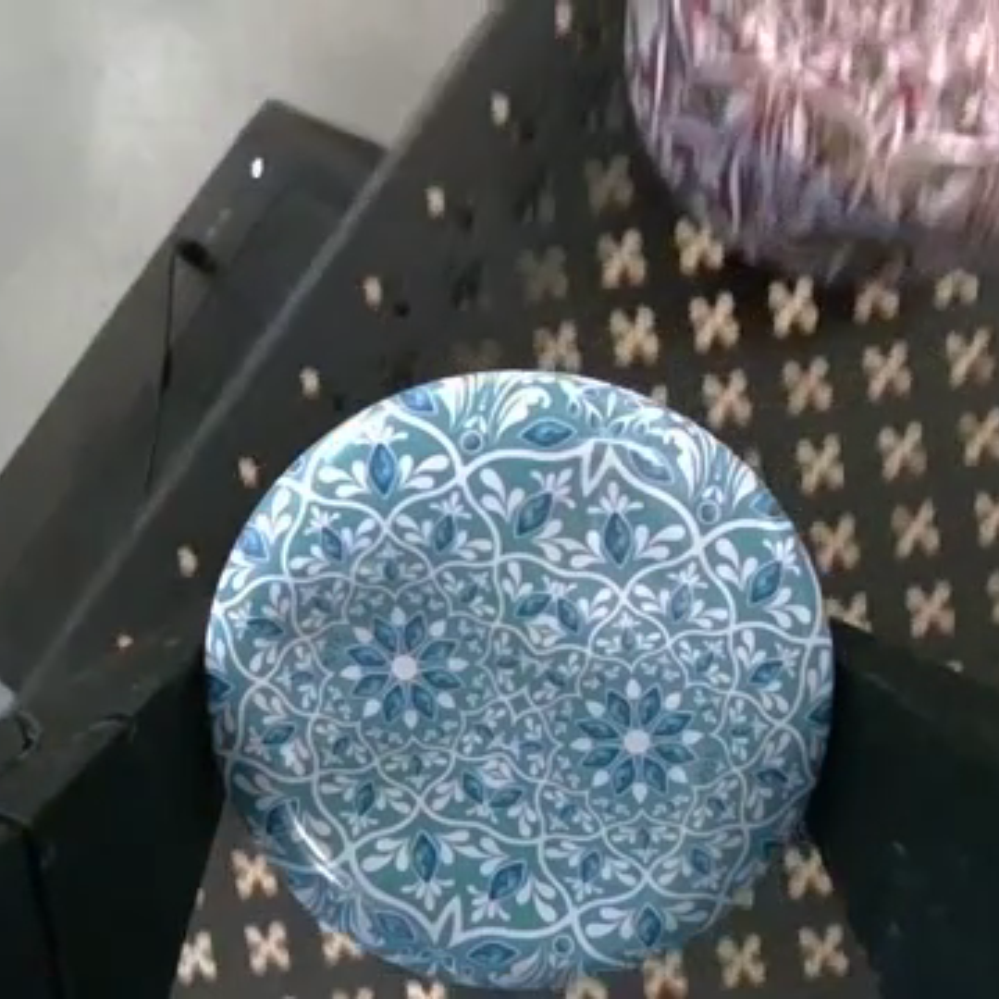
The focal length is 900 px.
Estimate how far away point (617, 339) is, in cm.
24.1
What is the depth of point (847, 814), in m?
0.09
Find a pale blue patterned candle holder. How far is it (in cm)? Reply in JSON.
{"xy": [523, 681], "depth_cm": 8.4}
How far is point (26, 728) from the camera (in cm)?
7.4
